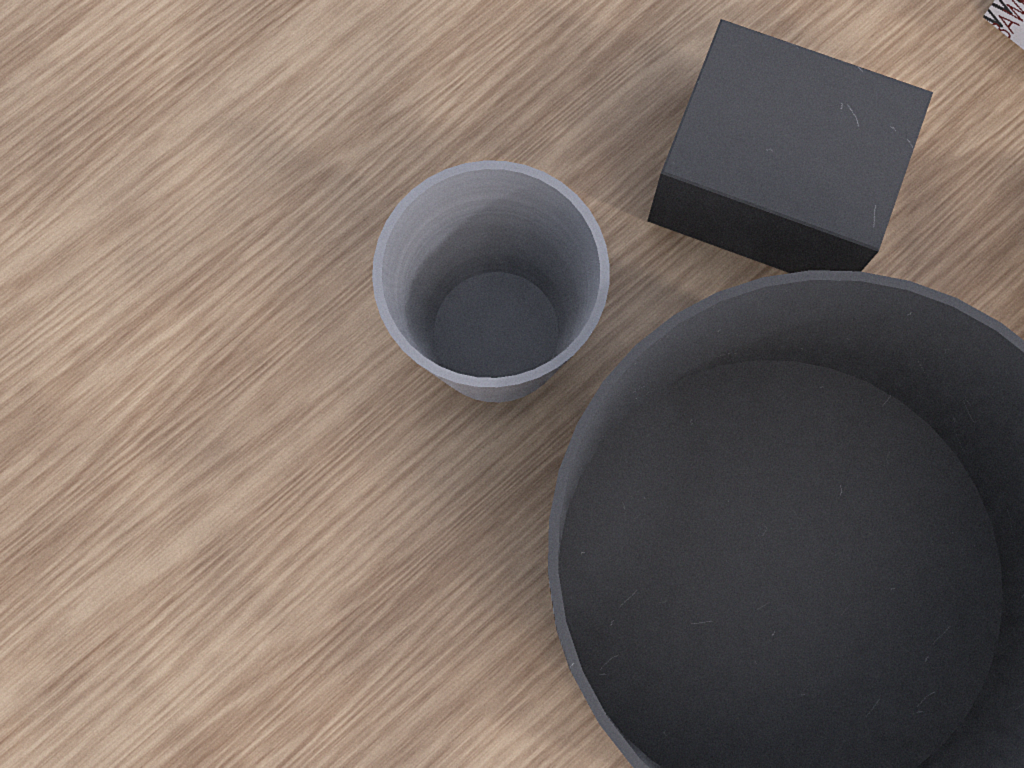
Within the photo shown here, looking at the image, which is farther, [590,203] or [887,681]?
[590,203]

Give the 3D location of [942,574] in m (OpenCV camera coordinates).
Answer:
(0.154, 0.068, 0.436)

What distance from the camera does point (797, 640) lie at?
431 millimetres

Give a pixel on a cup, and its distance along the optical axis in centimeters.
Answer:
[491,277], 46.2 centimeters

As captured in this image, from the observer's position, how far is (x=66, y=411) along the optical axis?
1.498 feet

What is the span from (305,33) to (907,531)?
302 millimetres

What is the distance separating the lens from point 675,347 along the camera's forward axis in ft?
1.290

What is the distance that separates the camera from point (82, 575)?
443 mm

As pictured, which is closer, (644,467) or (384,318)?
(384,318)

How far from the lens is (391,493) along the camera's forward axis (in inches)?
17.66

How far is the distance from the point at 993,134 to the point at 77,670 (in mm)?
400

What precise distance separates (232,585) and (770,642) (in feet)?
0.637

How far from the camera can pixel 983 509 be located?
0.441 meters

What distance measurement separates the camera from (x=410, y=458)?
451 millimetres

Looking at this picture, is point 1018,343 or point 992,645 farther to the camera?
point 992,645

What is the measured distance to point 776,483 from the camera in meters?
0.444

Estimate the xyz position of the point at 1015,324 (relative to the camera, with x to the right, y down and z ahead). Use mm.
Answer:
(190, -22, 460)

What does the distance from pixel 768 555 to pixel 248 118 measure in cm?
26.1
